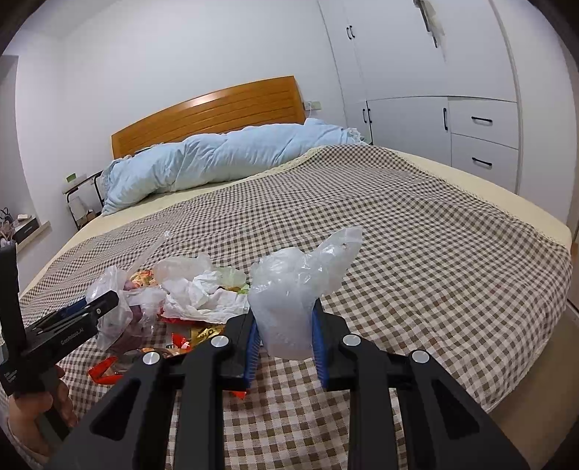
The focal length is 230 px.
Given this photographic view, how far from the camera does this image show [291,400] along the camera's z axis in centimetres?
14.6

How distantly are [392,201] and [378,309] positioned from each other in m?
0.271

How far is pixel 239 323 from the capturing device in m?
0.090

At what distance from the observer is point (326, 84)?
1.809m

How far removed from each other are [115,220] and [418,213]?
1226 mm

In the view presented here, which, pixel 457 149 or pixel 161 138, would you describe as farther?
pixel 161 138

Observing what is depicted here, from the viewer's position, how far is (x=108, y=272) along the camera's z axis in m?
0.205

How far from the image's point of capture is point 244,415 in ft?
0.447

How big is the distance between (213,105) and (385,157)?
1.625 metres

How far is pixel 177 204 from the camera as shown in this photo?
2.463 feet

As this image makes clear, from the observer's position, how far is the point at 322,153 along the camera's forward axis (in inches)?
30.89

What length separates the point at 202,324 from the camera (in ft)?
0.725

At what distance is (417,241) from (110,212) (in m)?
1.505

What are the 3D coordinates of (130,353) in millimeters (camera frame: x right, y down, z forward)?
(-187, 139, 193)

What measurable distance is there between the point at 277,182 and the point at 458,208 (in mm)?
521

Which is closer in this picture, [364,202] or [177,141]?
[364,202]

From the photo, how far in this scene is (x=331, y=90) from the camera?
1840mm

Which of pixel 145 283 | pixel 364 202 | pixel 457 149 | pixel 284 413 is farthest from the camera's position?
pixel 457 149

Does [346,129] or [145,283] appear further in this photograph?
[346,129]

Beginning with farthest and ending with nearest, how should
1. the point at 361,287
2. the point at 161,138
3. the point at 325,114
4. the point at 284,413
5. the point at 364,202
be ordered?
1. the point at 325,114
2. the point at 161,138
3. the point at 364,202
4. the point at 361,287
5. the point at 284,413

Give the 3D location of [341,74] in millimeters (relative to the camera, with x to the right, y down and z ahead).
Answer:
(491, -1501, 1707)

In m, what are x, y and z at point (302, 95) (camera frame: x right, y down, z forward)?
(0.126, -1.283, 1.816)

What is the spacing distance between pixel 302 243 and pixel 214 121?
1.791 m
